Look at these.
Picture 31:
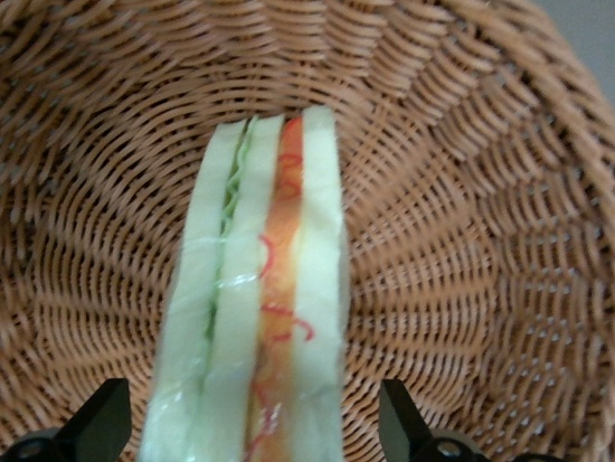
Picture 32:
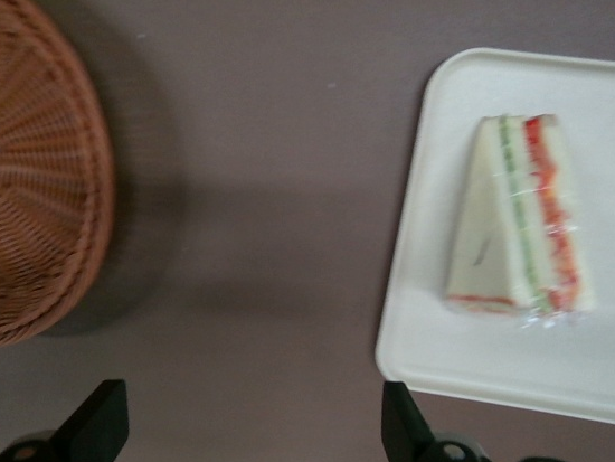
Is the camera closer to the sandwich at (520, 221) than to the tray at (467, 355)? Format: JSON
{"value": true}

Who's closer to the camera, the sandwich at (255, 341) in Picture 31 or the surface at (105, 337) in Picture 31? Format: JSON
{"value": "sandwich at (255, 341) in Picture 31"}

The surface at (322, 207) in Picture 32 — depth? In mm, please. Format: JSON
{"value_mm": 344}

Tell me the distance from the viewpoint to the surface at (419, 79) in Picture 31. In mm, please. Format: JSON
{"value_mm": 166}

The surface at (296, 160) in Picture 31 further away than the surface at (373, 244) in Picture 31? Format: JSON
{"value": false}

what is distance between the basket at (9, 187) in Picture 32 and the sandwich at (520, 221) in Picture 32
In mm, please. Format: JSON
{"value_mm": 382}

